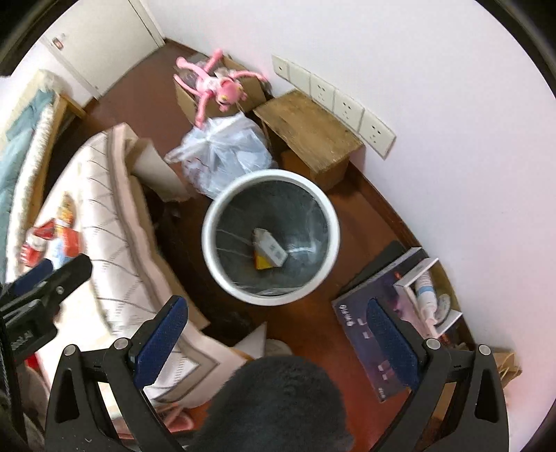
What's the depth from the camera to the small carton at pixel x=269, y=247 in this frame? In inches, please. 22.8 inches
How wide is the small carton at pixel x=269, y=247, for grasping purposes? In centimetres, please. 7.6 centimetres
